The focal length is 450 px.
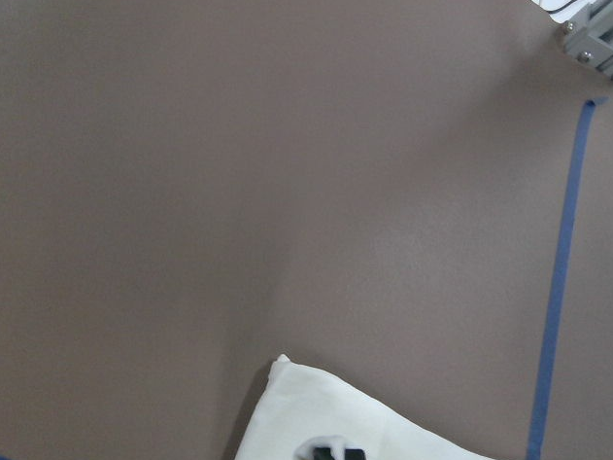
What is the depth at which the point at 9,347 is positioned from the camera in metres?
0.20

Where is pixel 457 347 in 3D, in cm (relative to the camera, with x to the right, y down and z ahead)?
(8.7, 6.8, 26.1)

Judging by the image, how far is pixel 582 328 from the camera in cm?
28.8

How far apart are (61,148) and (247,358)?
0.475ft

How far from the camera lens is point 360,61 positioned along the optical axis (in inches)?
11.83

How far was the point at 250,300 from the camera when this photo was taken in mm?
238

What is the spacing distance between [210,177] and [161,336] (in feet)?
0.29

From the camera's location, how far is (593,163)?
13.00 inches

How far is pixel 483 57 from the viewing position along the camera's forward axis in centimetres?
33.0

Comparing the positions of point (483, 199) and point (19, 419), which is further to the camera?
point (483, 199)

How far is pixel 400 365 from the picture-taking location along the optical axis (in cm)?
24.9

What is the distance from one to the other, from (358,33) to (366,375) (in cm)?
22.1

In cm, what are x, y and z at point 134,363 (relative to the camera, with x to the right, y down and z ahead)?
(-8.2, 6.4, 21.5)

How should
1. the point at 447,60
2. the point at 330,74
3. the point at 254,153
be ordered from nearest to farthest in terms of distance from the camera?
1. the point at 254,153
2. the point at 330,74
3. the point at 447,60

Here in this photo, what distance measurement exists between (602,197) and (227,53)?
0.28 metres

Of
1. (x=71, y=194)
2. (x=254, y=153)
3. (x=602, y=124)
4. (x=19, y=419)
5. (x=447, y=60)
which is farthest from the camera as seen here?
(x=602, y=124)

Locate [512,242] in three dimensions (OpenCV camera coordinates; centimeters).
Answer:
(13.3, 0.8, 29.2)

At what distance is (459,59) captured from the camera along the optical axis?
324 mm

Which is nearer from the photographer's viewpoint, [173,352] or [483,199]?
[173,352]

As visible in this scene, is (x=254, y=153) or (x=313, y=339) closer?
(x=313, y=339)

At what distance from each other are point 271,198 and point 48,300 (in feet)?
0.40

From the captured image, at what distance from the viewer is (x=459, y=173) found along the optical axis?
296 millimetres

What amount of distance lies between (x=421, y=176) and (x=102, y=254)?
0.627 feet
